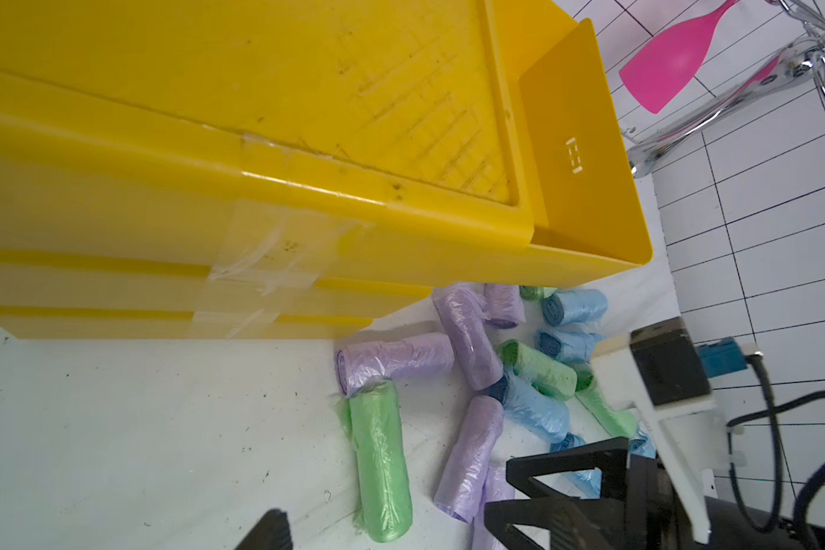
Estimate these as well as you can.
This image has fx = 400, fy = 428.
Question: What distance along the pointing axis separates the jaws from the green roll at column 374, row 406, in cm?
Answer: 19

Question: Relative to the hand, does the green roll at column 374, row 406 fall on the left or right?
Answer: left

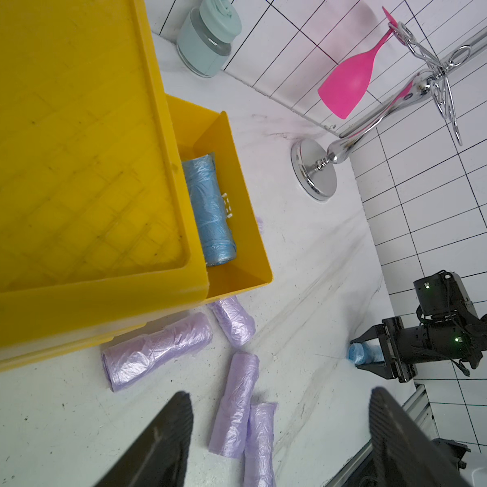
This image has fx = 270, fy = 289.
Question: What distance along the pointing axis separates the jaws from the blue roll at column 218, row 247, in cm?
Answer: 19

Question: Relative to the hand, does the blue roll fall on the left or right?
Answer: left

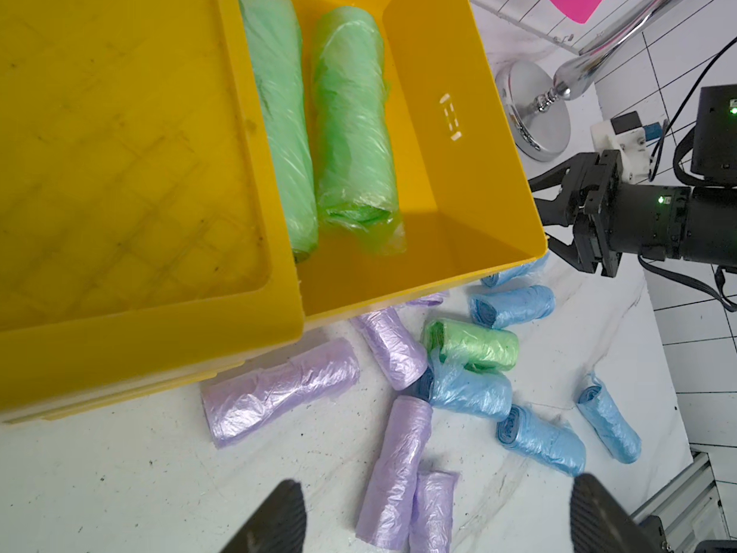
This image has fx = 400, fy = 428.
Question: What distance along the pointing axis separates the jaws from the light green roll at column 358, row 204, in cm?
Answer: 11

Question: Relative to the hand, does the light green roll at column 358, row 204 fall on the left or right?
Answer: left

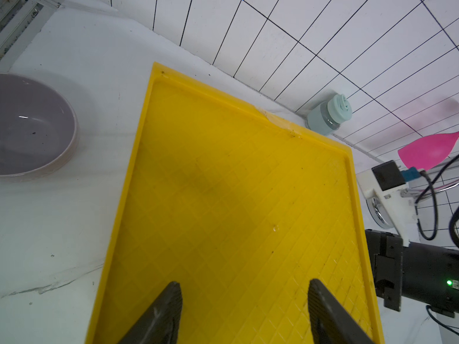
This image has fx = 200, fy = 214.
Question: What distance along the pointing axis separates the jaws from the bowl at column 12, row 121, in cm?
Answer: 19

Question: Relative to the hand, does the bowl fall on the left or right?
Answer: left

